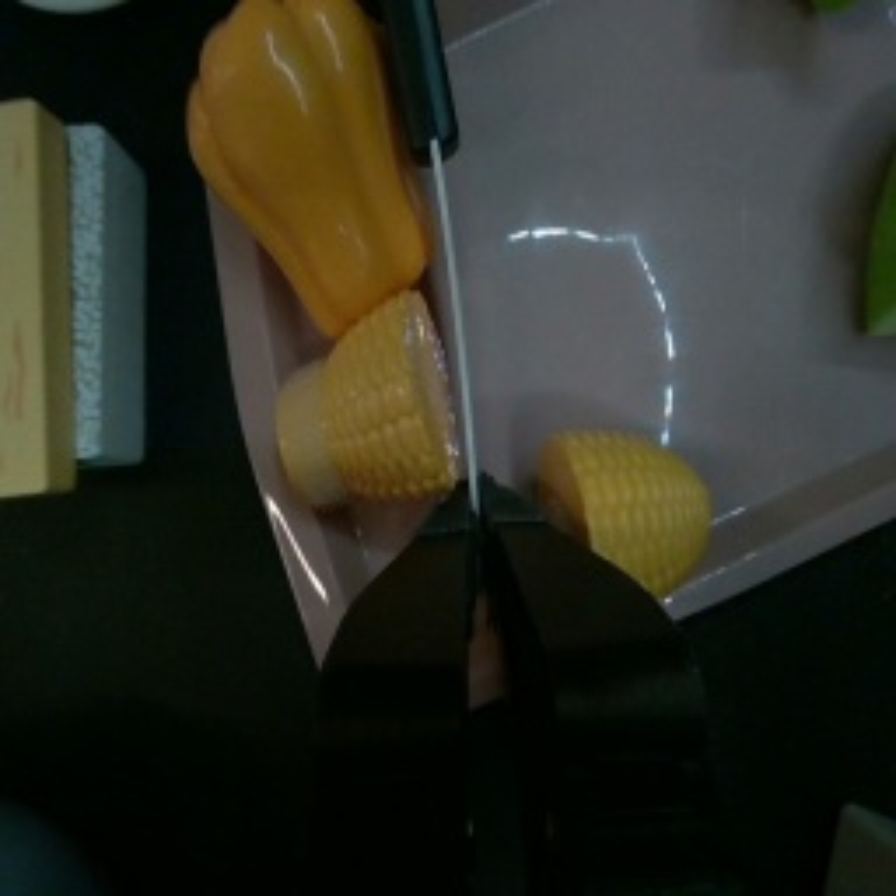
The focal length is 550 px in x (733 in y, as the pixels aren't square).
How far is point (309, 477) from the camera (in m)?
0.128
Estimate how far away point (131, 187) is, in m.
0.151
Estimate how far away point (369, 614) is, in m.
0.086
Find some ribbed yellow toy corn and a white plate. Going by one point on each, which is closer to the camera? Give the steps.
Ribbed yellow toy corn: pixel (376, 421), depth ≈ 12.1 cm
White plate: pixel (663, 211), depth ≈ 15.3 cm
Depths: 12.1 < 15.3
Closer: ribbed yellow toy corn
